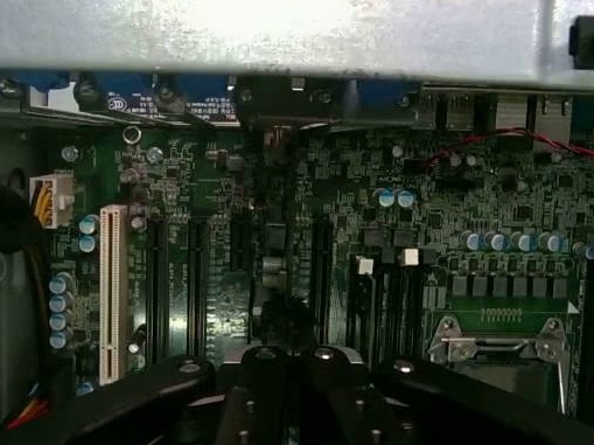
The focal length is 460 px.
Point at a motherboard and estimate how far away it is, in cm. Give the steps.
Position in the image: (440, 247)
Endpoints: (51, 251), (588, 274)
Size in pixels = sqrt((588 - 51)^2 + (274 - 251)^2) = 537 px
Actual size ≈ 27.4 cm
Distance from the camera = focal length * actual size / size in pixels = 460 * 27.4 / 537 = 23.5 cm
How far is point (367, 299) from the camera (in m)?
0.228
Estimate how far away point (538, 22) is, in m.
0.079
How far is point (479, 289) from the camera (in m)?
0.228
